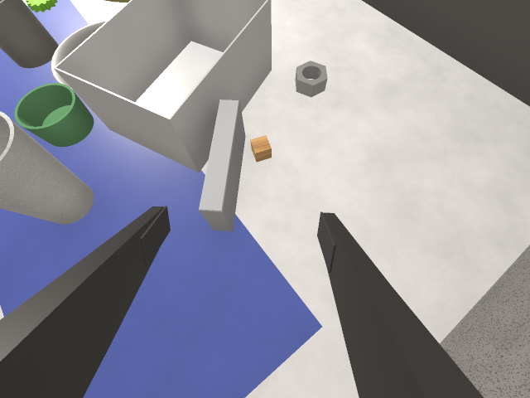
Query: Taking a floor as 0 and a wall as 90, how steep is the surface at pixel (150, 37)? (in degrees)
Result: ~90 degrees
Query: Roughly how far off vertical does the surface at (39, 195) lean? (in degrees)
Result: ~6 degrees
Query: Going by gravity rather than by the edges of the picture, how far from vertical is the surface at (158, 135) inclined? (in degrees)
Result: ~0 degrees
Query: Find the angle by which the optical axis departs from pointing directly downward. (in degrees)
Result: ~23 degrees
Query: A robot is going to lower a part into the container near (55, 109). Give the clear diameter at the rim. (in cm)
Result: ~6 cm
